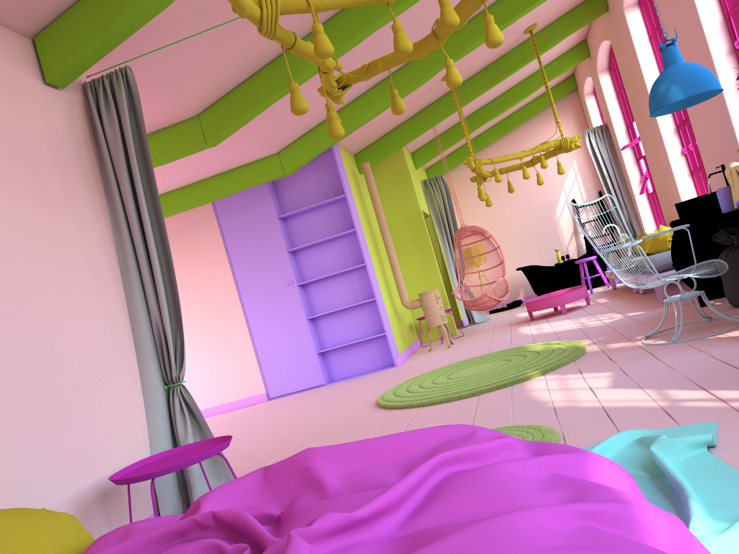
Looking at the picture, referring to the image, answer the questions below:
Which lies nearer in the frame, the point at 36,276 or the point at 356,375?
the point at 36,276

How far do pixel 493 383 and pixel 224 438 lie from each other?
2316mm

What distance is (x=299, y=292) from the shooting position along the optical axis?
853cm

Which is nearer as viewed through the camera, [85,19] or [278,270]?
[85,19]

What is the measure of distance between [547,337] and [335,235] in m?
3.04

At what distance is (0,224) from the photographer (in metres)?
3.09

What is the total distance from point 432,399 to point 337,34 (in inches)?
123

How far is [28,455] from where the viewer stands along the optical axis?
2.86m

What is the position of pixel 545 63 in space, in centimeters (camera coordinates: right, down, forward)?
(295, -371, 1076)

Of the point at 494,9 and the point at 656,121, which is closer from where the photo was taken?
the point at 494,9

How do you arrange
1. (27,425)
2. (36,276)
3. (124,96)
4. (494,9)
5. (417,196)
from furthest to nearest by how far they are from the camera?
1. (417,196)
2. (494,9)
3. (124,96)
4. (36,276)
5. (27,425)

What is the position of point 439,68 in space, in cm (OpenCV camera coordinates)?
(79, -244, 723)

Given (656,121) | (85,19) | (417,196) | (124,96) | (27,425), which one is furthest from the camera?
(417,196)

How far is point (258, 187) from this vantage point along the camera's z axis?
337 inches

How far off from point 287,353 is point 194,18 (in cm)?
500

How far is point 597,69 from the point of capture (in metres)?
10.6

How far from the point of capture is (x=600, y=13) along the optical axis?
8746 mm

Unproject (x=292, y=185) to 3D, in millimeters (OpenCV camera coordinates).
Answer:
(-1049, -1347, 8733)

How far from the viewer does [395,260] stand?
9002mm

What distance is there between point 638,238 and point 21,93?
8.10m

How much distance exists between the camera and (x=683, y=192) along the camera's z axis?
8040 mm

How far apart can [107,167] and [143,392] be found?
141cm

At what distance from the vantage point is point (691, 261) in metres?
5.91
